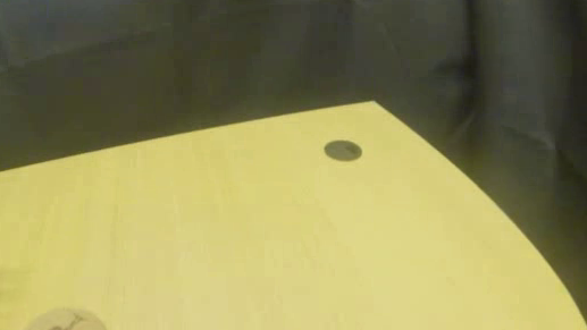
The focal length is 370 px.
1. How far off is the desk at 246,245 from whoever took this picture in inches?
~14.9 in.
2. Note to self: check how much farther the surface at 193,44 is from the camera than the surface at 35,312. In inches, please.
~13.7 in.
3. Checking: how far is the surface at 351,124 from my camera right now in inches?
~24.8 in.
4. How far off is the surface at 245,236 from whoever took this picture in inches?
~15.3 in.
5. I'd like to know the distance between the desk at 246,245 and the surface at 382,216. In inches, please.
~6.6 in.
